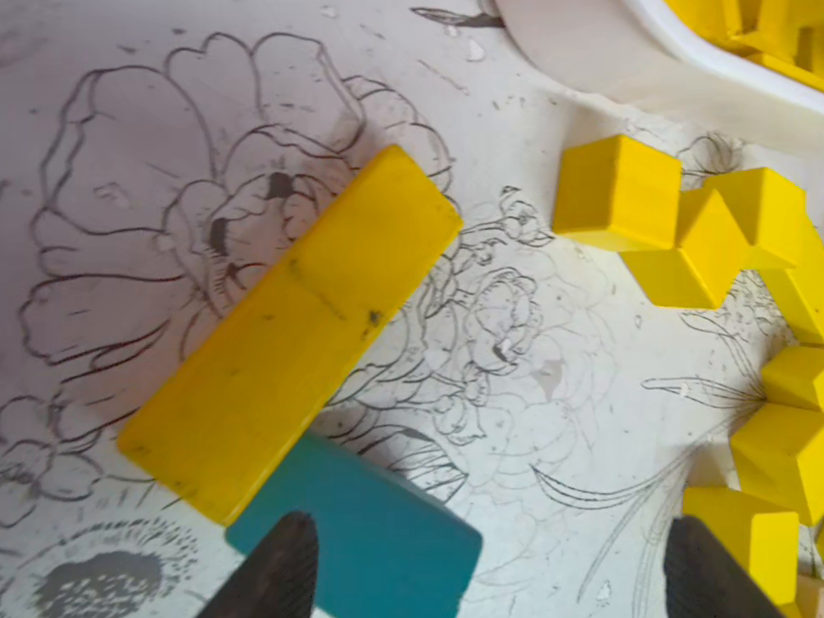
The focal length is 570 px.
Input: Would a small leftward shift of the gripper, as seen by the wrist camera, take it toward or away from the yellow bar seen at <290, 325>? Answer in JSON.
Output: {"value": "toward"}
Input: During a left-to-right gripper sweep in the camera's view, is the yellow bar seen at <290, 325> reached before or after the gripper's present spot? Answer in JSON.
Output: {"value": "before"}
